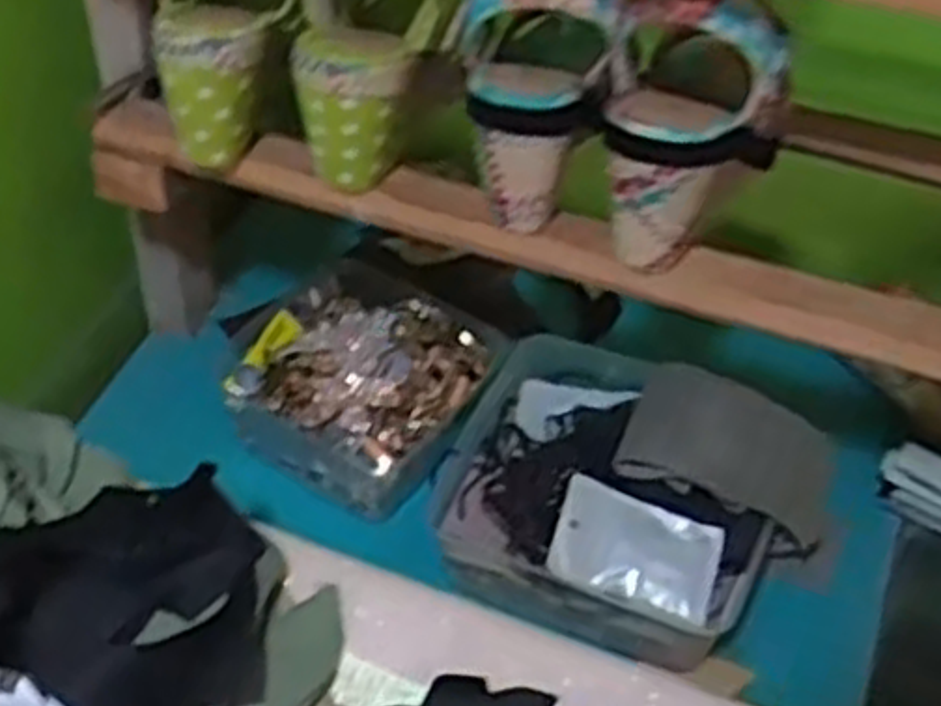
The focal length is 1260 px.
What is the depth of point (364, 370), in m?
0.849
